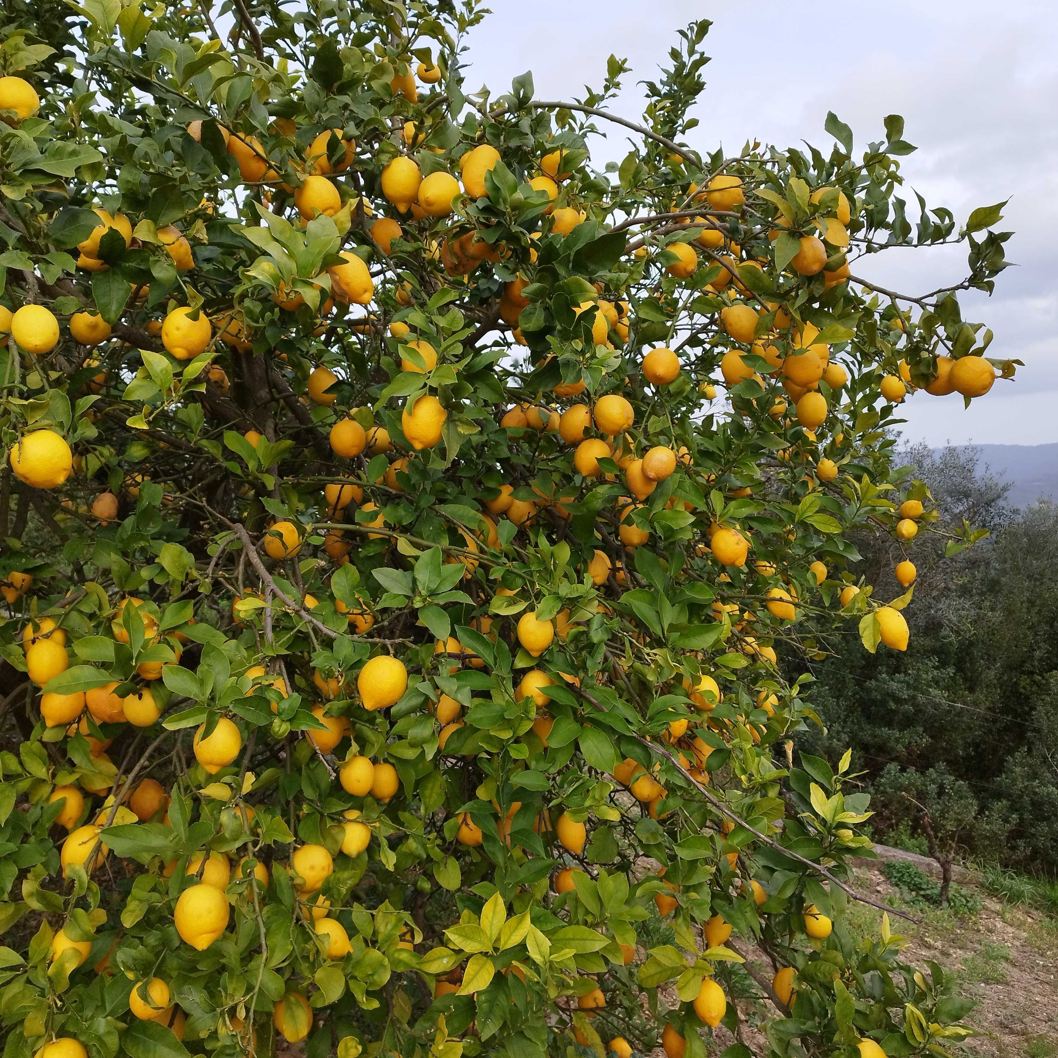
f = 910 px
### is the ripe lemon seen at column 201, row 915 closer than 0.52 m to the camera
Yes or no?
No

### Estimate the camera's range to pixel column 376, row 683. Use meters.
1.246 m from the camera.

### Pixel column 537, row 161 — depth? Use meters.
Around 1.675 m.

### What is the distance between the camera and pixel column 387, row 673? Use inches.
49.0 in.

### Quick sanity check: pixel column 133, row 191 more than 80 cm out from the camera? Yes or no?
Yes

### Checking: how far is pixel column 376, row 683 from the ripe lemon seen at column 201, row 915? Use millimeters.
Best guess: 357 mm.

